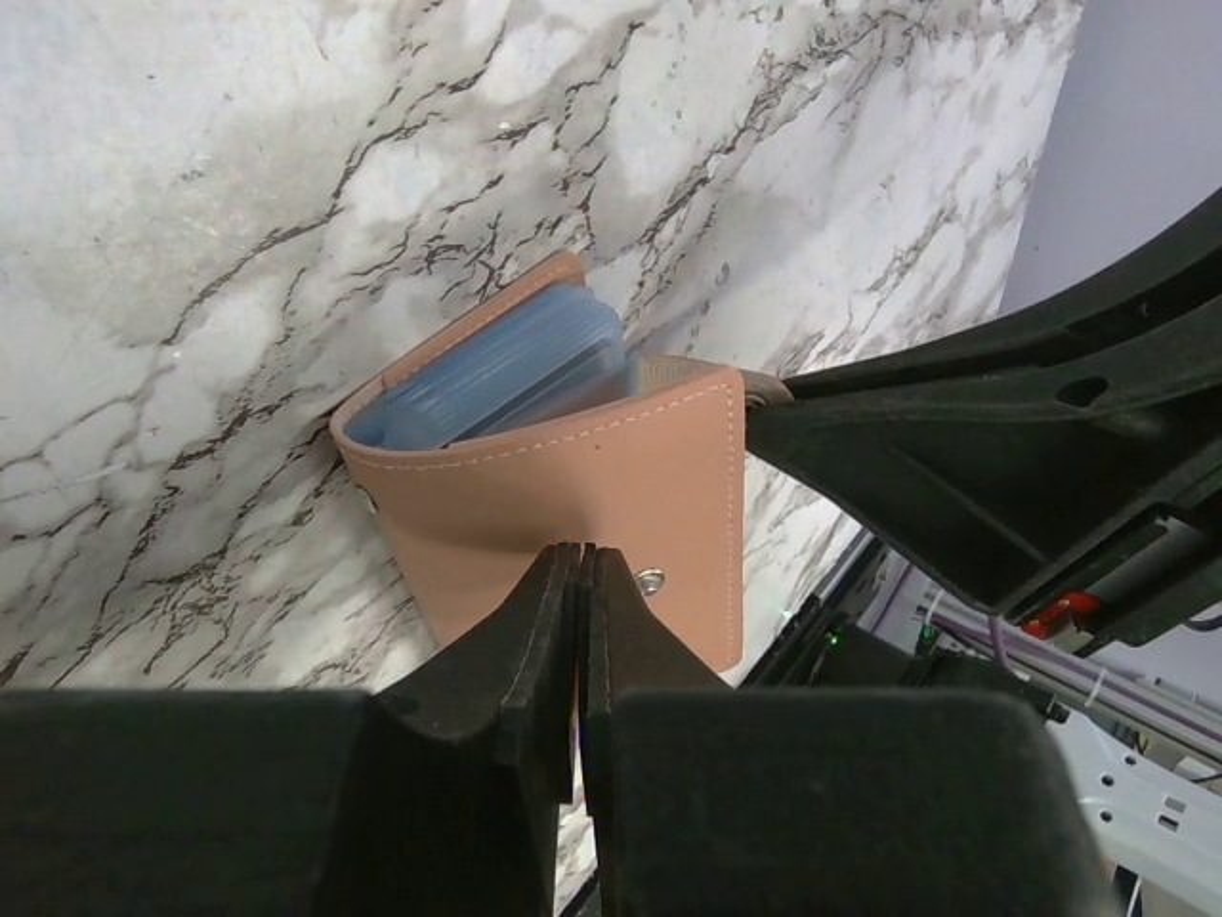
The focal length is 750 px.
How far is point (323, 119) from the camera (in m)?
0.123
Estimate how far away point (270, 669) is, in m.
0.161
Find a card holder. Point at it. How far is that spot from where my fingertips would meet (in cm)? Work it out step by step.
Where the fingertips would meet: at (583, 563), depth ≈ 14.9 cm
Card holder: at (638, 472), depth ≈ 14.9 cm
Ahead = object depth - fingertip depth = 14.9 - 14.9 = 0.0 cm
Right of the fingertips ≈ 1.1 cm
Down from the fingertips ≈ -1.8 cm
Straight-line distance = √(ahead² + right² + down²) = √(0.0² + 1.1² + (-1.8)²) = 2.1 cm
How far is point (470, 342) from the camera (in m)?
0.161
